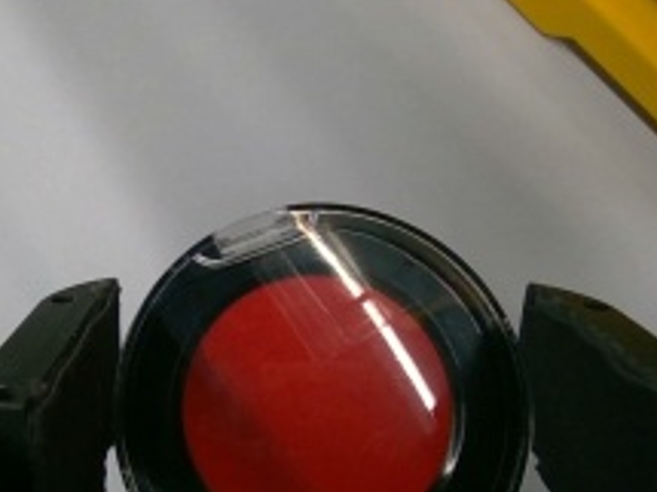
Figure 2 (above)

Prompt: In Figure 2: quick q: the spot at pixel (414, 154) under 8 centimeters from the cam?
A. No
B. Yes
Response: A. No

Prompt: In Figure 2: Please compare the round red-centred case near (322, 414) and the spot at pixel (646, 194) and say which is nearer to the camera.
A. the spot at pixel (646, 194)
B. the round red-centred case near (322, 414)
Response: B. the round red-centred case near (322, 414)

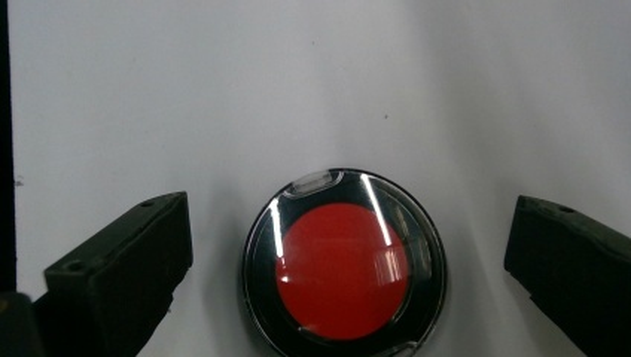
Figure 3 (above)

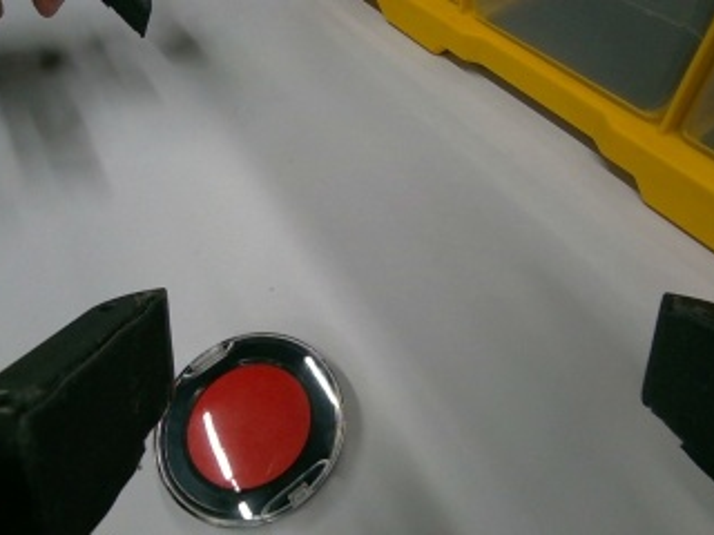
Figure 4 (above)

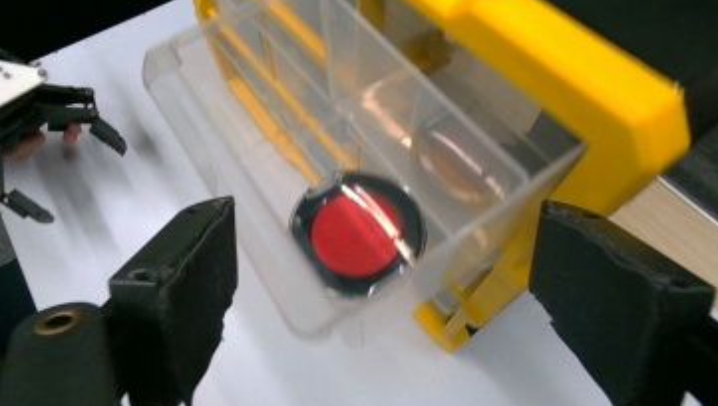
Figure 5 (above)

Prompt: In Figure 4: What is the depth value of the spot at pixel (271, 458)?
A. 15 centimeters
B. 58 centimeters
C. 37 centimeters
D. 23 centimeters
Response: A. 15 centimeters

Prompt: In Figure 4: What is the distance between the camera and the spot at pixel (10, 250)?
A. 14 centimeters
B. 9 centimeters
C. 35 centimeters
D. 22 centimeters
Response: D. 22 centimeters

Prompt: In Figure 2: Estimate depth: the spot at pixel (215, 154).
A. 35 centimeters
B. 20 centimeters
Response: B. 20 centimeters

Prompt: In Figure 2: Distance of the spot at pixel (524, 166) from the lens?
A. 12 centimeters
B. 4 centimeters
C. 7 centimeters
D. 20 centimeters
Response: D. 20 centimeters

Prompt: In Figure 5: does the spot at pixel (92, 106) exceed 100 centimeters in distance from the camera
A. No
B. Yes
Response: A. No

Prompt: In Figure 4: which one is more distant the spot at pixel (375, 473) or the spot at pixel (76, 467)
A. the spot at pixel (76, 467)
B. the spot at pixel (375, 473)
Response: B. the spot at pixel (375, 473)

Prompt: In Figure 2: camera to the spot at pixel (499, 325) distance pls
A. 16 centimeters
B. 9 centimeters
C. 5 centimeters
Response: B. 9 centimeters

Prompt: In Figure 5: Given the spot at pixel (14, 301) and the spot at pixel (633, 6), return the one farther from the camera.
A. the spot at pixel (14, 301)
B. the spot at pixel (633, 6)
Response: A. the spot at pixel (14, 301)

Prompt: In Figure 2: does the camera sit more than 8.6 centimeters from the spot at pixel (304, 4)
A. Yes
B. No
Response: A. Yes

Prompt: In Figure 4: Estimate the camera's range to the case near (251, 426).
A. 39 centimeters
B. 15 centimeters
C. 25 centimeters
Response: B. 15 centimeters

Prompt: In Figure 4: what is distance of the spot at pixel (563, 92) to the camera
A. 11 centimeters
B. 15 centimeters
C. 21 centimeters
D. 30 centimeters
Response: C. 21 centimeters

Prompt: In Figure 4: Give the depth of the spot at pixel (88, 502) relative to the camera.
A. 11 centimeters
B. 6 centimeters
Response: B. 6 centimeters

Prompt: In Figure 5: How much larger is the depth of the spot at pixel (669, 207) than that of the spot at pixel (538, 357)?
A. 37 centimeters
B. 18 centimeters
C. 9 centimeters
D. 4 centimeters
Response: C. 9 centimeters

